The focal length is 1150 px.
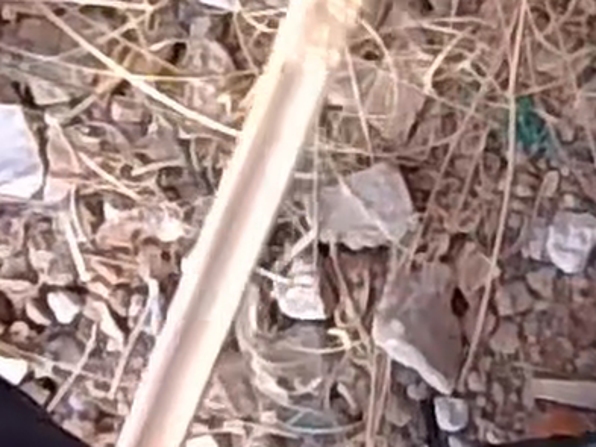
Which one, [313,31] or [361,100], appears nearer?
[313,31]

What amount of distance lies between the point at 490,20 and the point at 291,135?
0.59m

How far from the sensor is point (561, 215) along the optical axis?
91.5 cm

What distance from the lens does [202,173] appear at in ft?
3.10

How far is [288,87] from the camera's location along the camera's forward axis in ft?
1.15

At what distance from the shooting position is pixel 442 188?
3.028 ft

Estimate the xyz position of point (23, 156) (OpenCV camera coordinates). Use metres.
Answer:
(-0.224, -0.055, 0.962)

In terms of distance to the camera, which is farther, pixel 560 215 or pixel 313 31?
pixel 560 215

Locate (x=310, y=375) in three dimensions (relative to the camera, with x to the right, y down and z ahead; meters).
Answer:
(0.010, 0.118, 0.909)

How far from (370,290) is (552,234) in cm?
15.3

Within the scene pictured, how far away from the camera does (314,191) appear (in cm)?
90.8

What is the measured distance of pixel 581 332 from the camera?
3.046 feet

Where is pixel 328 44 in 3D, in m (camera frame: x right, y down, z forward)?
(0.009, -0.054, 0.348)

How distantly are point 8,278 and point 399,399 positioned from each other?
0.34 meters

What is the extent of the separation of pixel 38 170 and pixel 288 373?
0.27 metres

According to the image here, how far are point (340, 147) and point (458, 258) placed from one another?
0.13 meters

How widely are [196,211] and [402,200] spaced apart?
0.561ft

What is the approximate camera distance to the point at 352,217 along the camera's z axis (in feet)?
2.95

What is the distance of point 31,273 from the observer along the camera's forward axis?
970 mm

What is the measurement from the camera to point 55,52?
0.95m

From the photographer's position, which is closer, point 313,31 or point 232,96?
point 313,31
